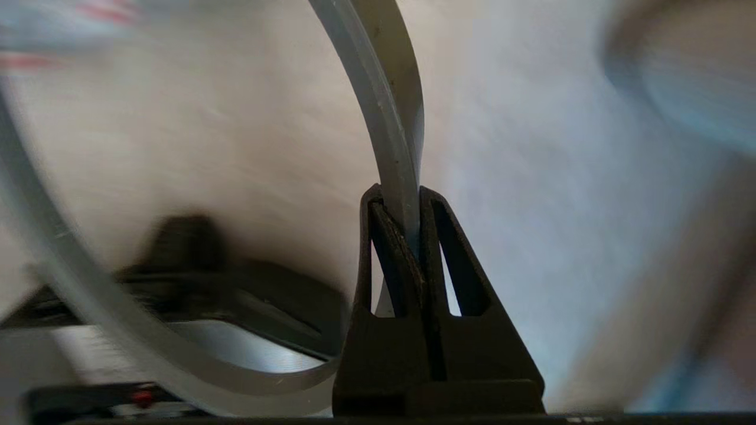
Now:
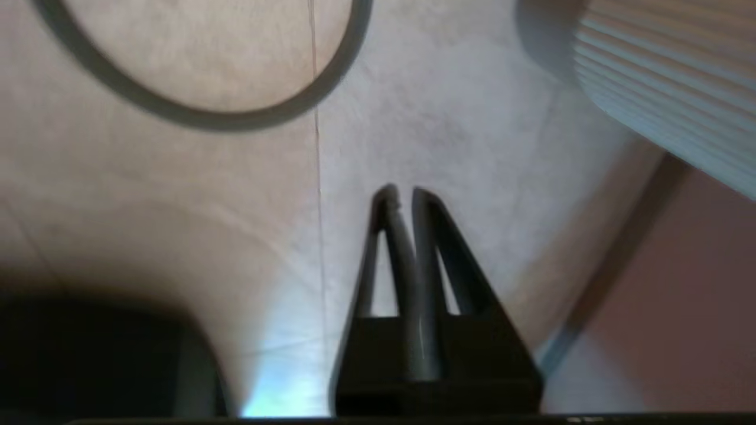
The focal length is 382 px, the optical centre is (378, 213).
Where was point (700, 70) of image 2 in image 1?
[727, 79]
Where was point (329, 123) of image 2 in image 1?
[455, 145]
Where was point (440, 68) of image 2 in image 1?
[539, 101]
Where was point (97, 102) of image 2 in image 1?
[315, 134]
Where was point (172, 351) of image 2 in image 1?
[338, 309]
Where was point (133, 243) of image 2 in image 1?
[318, 231]
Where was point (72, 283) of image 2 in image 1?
[278, 258]
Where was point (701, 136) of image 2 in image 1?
[740, 125]
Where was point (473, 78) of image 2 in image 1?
[567, 107]
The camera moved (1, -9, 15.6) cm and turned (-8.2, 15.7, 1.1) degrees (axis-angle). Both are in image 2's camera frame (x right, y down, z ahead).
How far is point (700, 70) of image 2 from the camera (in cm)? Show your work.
In image 1: (727, 79)
Lens distortion: small
Without the rotation = (727, 79) rotated by (8.2, -15.7, -1.1) degrees = (581, 40)
Shift in x = 581 - 700 = -119 px
Pixels from centre = 581 - 378 = 203 px
Depth = (focal length · move right - pixels from centre · move ahead) / shift = (382 · 1 - 203 · 15.6) / (-119) = (382 - 3166.8) / (-119) = -2784.8 / (-119) = 23.4 cm
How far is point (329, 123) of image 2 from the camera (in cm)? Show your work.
In image 1: (455, 145)
Lens distortion: small
Without the rotation = (455, 145) rotated by (8.2, -15.7, -1.1) degrees = (348, 88)
Shift in y = 88 - 123 = -35 px
Pixels from centre = 88 - 213 = -125 px
Depth = (focal length · move down - pixels from centre · move ahead) / shift = (382 · (-9) - (-125) · 15.6) / (-35) = (-3438 - (-1950)) / (-35) = -1488 / (-35) = 42.5 cm
